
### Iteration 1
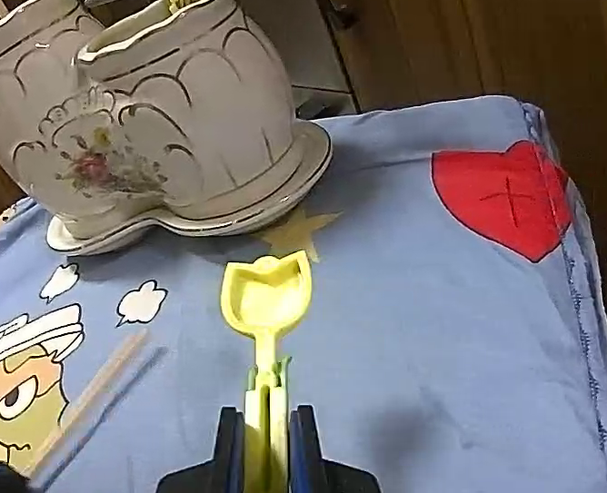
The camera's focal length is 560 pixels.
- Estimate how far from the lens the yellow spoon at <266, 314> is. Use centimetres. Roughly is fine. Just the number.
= 15

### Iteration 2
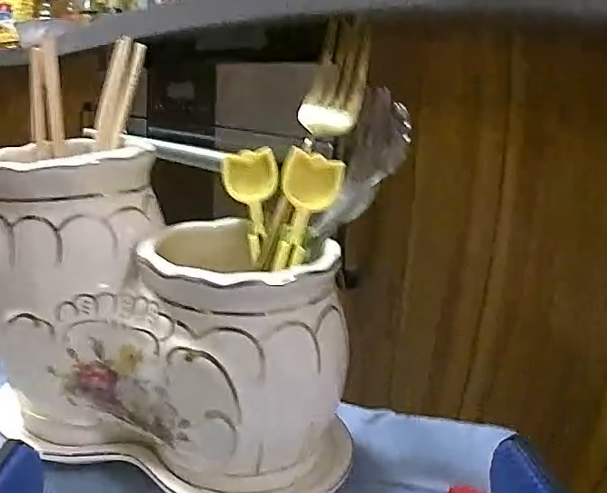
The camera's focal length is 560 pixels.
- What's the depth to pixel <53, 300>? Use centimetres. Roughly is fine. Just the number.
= 20
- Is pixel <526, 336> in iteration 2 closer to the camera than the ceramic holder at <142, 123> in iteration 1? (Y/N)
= N
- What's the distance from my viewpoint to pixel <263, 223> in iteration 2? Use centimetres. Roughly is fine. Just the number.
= 25
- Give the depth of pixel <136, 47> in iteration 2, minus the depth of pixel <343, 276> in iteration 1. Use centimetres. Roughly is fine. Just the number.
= 4
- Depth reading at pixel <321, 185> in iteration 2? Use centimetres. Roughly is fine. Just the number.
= 23
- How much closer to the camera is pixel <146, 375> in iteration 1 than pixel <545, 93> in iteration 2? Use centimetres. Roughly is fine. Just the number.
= 12
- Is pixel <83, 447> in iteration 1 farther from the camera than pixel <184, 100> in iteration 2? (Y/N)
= N
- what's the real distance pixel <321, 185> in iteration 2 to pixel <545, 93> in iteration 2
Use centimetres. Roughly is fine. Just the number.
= 21
